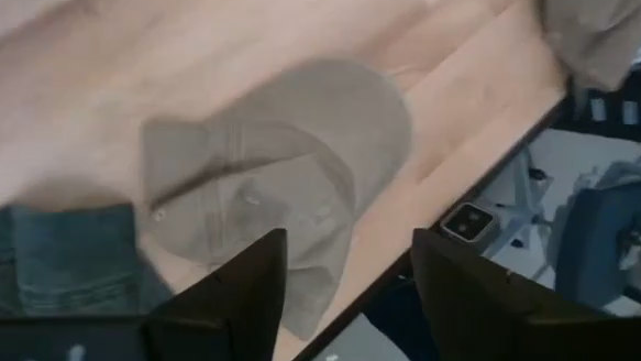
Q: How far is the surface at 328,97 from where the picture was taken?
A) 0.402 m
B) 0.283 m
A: B
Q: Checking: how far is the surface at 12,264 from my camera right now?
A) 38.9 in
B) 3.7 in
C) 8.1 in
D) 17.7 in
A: C
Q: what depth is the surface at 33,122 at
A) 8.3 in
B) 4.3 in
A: A
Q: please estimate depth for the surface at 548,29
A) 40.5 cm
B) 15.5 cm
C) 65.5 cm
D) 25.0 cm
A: A
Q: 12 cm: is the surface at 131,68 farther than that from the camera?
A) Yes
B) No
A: A
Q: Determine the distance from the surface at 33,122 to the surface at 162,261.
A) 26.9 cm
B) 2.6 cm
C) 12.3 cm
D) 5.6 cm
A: C
